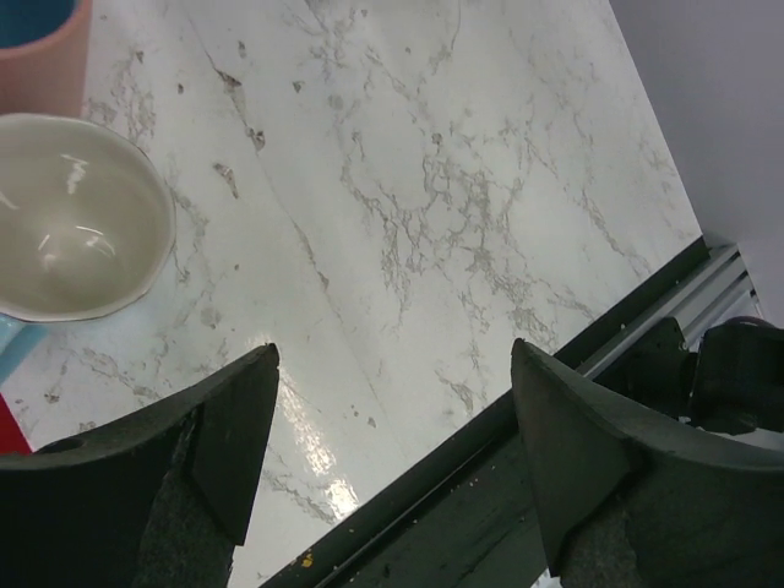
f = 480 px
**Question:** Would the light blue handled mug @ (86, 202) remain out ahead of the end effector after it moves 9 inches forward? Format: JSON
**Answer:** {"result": false}

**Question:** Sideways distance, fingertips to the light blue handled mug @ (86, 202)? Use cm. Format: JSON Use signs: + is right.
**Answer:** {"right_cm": -17}

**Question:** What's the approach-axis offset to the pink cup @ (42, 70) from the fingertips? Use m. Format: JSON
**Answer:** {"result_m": 0.11}

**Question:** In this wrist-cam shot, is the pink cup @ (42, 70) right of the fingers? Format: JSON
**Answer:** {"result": false}

